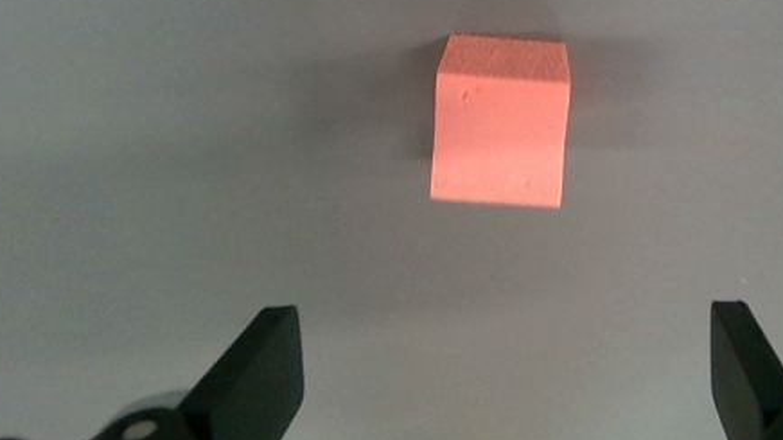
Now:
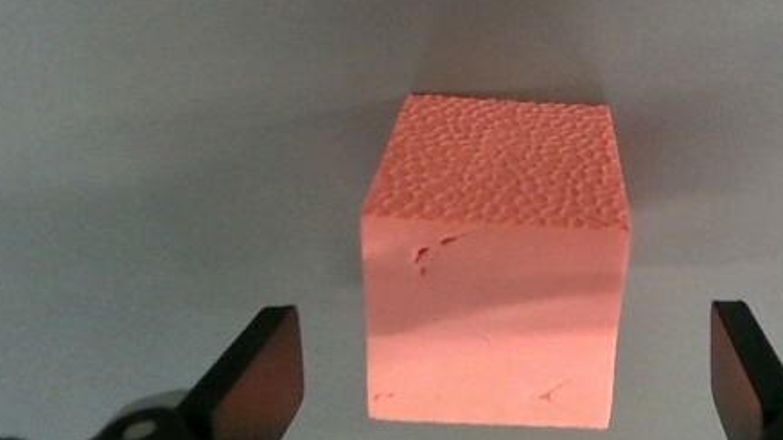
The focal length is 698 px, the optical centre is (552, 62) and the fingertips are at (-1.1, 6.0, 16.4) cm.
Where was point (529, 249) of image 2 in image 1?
[519, 94]
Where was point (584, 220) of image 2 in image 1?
[548, 81]
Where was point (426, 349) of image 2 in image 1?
[464, 153]
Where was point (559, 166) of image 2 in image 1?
[535, 63]
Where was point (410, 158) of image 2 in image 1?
[457, 56]
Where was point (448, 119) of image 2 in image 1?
[475, 44]
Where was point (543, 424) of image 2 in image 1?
[525, 203]
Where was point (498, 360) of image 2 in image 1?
[503, 160]
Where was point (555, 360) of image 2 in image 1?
[532, 161]
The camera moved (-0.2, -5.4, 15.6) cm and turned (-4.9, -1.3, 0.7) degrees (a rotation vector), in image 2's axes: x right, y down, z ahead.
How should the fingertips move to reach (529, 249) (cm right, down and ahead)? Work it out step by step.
Same point in image 1: (519, 94)
Lens distortion: small
Corrected for the turn = (519, 94) rotated by (4.9, 1.3, -0.7) degrees = (535, 35)
Shift in y = 35 - 249 = -214 px
Pixels from centre = 35 - 62 = -27 px
Depth = (focal length · move down - pixels from centre · move ahead) / shift = (698 · (-5.4) - (-27) · 15.6) / (-214) = (-3769.2 - (-421.2)) / (-214) = -3348 / (-214) = 15.6 cm
Right of the camera = (x - centre x) · depth / focal length = (529 - 552) · 15.6 / 698 = -0.5 cm
Down from the camera = (y - centre y) · depth / focal length = (249 - 62) · 15.6 / 698 = 4.2 cm
From the fingertips = (right, down, depth) - fingertips = (-0.5, 4.2, 15.6) - (-1.1, 6.0, 16.4) = (0.6, -1.8, -0.8) cm
Between the fingers? maybe
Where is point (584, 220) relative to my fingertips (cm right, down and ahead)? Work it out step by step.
Same point in image 1: (548, 81)
Lens distortion: small
Corrected for the turn = (548, 81) rotated by (4.9, 1.3, -0.7) degrees = (564, 21)
Shift in y = 21 - 220 = -199 px
Pixels from centre = 21 - 62 = -41 px
Depth = (focal length · move down - pixels from centre · move ahead) / shift = (698 · (-5.4) - (-41) · 15.6) / (-199) = (-3769.2 - (-639.6)) / (-199) = -3129.6 / (-199) = 15.7 cm
Right of the camera = (x - centre x) · depth / focal length = (584 - 552) · 15.7 / 698 = 0.7 cm
Down from the camera = (y - centre y) · depth / focal length = (220 - 62) · 15.7 / 698 = 3.6 cm
From the fingertips = (right, down, depth) - fingertips = (0.7, 3.6, 15.7) - (-1.1, 6.0, 16.4) = (1.8, -2.4, -0.7) cm
Between the fingers? no
